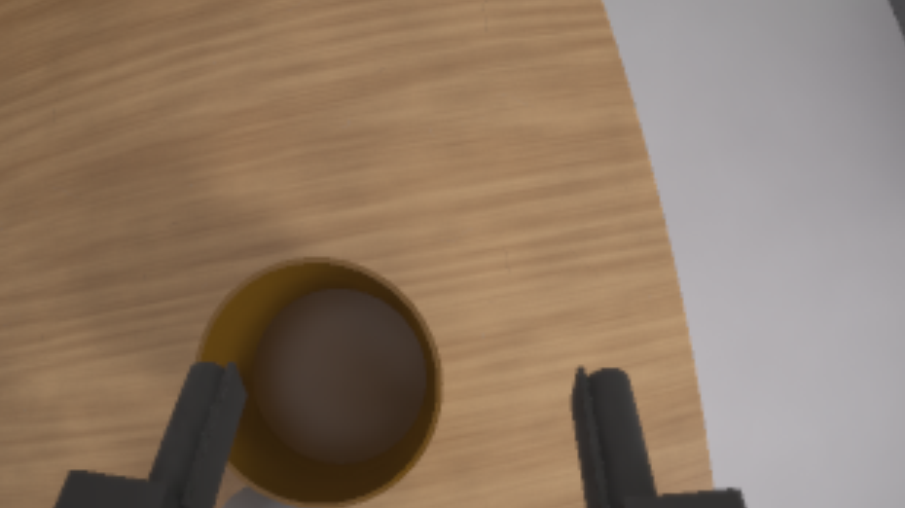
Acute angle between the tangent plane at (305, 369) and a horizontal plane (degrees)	0°
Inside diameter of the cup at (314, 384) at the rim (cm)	9.3 centimeters
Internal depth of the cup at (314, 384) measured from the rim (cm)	7.0 centimeters
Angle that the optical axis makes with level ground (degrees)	80°
